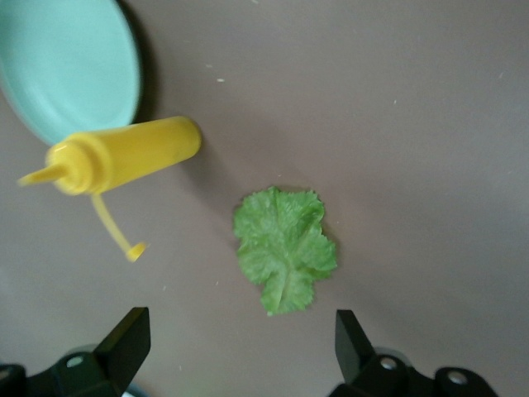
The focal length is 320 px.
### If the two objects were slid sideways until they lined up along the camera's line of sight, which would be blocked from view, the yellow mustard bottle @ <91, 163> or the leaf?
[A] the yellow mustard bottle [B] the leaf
B

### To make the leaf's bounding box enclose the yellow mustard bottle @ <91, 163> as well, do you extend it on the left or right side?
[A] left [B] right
A

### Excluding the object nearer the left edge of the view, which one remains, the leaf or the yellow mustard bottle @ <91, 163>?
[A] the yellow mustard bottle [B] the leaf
B

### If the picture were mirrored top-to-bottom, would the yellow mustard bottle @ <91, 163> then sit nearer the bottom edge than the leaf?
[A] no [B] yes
B

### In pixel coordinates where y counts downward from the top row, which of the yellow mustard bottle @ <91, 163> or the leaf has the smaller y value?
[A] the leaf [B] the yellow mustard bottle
B

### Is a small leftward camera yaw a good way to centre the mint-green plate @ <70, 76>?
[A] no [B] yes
B

